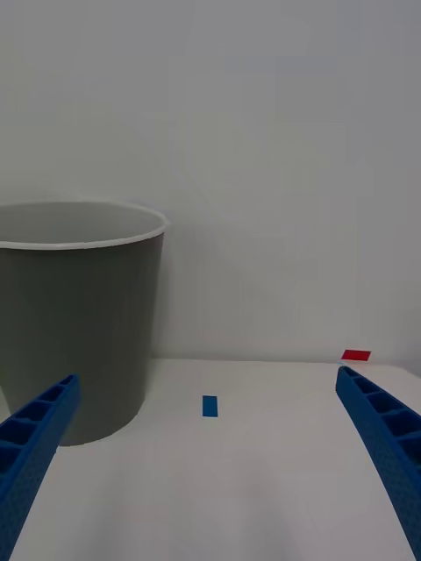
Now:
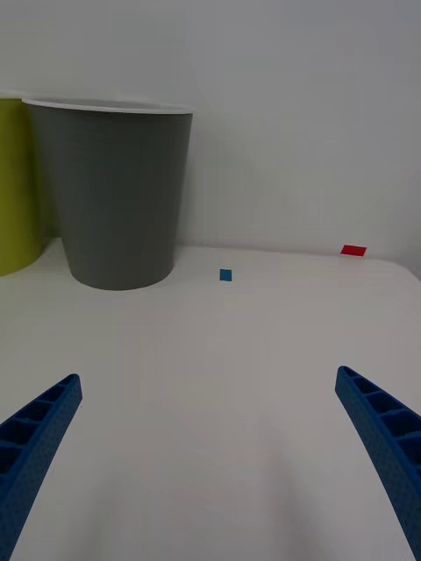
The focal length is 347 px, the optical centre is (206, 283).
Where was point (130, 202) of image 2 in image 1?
[84, 346]
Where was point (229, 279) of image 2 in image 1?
[214, 412]
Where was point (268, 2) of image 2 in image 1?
[252, 100]
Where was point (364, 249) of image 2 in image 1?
[368, 353]
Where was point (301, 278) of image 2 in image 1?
[300, 403]
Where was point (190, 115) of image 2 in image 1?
[162, 234]
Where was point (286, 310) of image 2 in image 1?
[288, 466]
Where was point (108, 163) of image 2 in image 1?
[52, 305]
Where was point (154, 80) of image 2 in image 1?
[122, 178]
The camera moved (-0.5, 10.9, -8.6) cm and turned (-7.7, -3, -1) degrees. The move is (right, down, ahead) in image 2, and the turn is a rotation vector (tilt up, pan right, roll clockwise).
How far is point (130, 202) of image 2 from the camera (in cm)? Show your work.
Same point in image 1: (84, 346)
Lens distortion: small
Corrected for the turn = (84, 346) rotated by (7.7, 3, 1) degrees = (105, 296)
Parallax in y = 296 - 202 = 94 px
Pixels from centre = 296 - 283 = 13 px
Depth = (focal length × move down - pixels from centre × move ahead) / parallax = (347 × 10.9 - 13 × (-8.6)) / 94 = (3782.3 - (-111.8)) / 94 = 3894.1 / 94 = 41.4 cm
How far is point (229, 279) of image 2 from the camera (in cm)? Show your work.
Same point in image 1: (214, 412)
Lens distortion: small
Corrected for the turn = (214, 412) rotated by (7.7, 3, 1) degrees = (230, 362)
Parallax in y = 362 - 279 = 83 px
Pixels from centre = 362 - 283 = 79 px
Depth = (focal length × move down - pixels from centre × move ahead) / parallax = (347 × 10.9 - 79 × (-8.6)) / 83 = (3782.3 - (-679.4)) / 83 = 4461.7 / 83 = 53.8 cm
